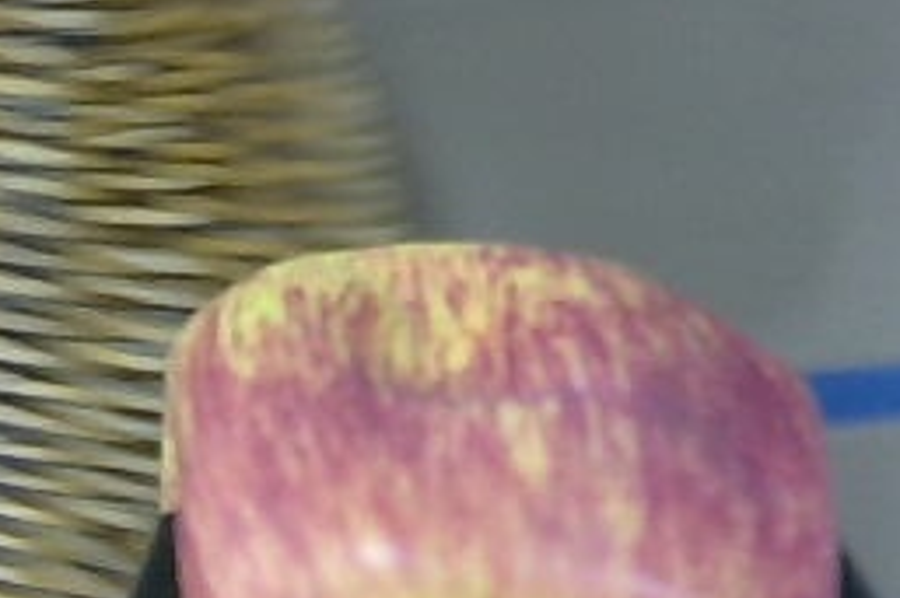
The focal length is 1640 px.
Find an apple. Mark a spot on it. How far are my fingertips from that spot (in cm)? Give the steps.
Where the fingertips would meet: at (469, 471), depth ≈ 15.9 cm
Apple: at (506, 512), depth ≈ 12.9 cm
Forward = object depth − fingertip depth = 12.9 − 15.9 = -3.0 cm
Right of the fingertips ≈ 0.1 cm
Down from the fingertips ≈ -0.4 cm
Distance = √(forward² + right² + down²) = √((-3.0)² + 0.1² + (-0.4)²) = 3.0 cm
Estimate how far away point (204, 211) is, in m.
0.26
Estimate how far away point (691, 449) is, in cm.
13.4
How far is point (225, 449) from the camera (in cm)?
14.1
